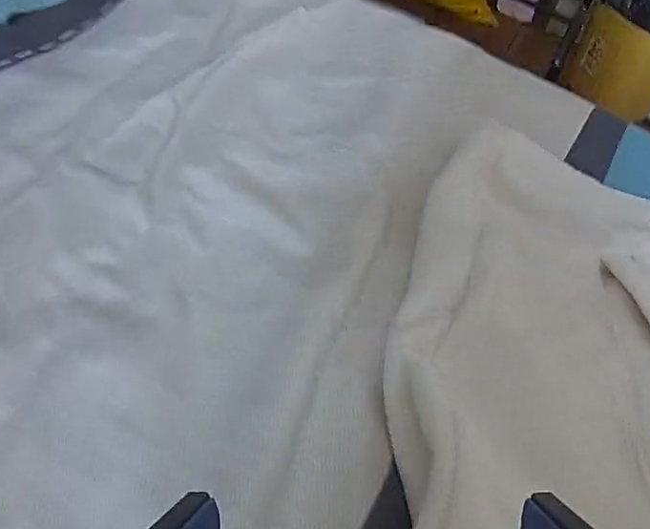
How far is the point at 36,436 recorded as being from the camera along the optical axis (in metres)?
0.239

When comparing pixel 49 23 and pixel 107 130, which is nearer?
pixel 107 130

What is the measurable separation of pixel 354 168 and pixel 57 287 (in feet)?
0.559

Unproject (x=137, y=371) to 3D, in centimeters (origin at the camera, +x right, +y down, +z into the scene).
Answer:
(-7.3, 4.0, 26.9)

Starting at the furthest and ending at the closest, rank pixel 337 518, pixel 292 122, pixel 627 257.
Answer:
pixel 292 122 → pixel 627 257 → pixel 337 518

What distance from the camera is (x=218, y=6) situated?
0.472 metres

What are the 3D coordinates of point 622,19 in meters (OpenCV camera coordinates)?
(0.564, -0.488, 1.242)

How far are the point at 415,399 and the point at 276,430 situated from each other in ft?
0.178

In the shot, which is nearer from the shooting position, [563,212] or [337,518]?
[337,518]

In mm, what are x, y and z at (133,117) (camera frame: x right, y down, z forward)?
(-105, -82, 377)

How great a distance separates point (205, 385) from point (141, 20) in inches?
11.06

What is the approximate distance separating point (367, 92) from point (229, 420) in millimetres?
250

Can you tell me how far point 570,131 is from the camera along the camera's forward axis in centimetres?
46.4

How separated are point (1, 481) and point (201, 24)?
1.075 feet

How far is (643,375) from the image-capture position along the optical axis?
28.2 cm

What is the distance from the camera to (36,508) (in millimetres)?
220

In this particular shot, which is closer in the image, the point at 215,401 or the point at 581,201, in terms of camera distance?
the point at 215,401

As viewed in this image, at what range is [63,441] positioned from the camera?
0.240 meters

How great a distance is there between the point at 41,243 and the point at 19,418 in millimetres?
92

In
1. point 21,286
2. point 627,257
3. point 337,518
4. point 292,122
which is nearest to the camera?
point 337,518

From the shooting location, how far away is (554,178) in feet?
1.271

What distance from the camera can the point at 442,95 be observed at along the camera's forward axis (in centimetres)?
45.6

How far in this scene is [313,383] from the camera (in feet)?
0.920
